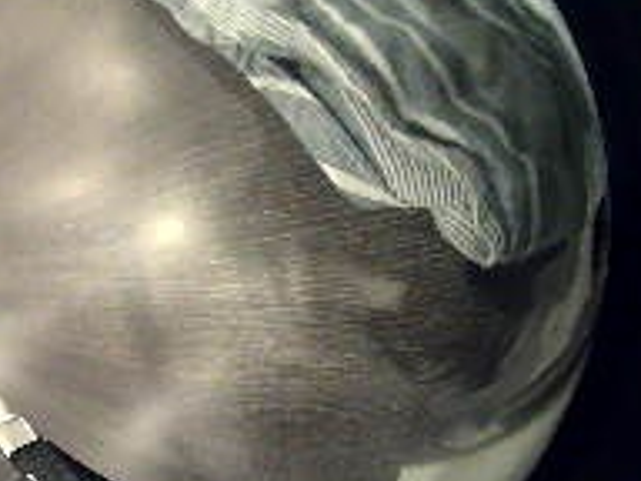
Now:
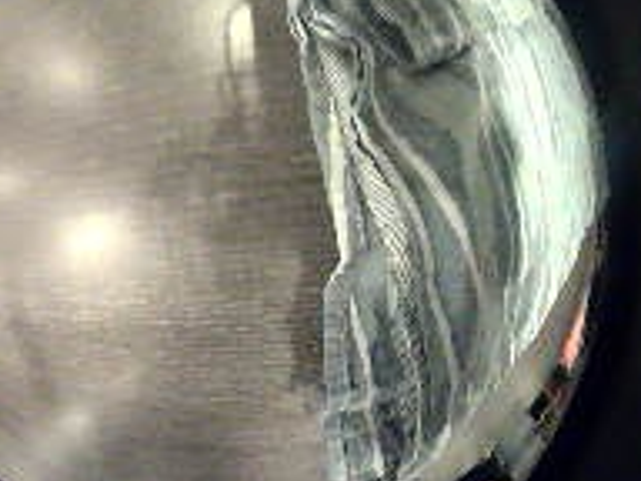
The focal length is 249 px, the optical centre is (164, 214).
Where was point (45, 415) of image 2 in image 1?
[160, 361]
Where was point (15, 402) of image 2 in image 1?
[121, 352]
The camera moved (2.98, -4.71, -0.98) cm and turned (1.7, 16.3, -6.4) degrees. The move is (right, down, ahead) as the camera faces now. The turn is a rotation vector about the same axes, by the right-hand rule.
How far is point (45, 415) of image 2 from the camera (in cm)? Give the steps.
Match in image 1: (160, 361)
Lens distortion: too large to triangulate
Estimated depth ~ 11.4 cm
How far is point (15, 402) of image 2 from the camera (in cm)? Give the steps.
Match in image 1: (121, 352)
Lens distortion: too large to triangulate
Estimated depth ~ 12.0 cm
